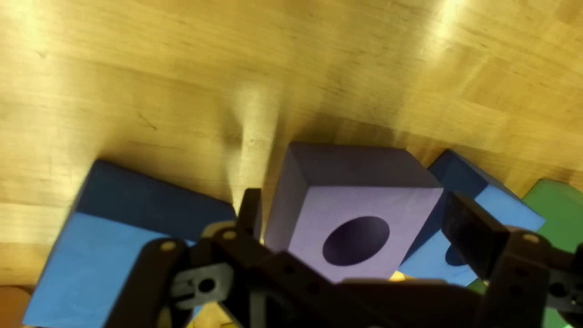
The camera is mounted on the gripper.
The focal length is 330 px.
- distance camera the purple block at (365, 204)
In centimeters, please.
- 16.1 centimeters
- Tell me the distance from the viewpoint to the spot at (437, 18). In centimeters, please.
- 16.1 centimeters
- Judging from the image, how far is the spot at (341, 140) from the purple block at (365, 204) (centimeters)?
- 4.4 centimeters
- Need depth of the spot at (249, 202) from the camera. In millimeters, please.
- 138 millimeters
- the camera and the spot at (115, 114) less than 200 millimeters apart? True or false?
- true
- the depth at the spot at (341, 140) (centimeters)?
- 18.9 centimeters
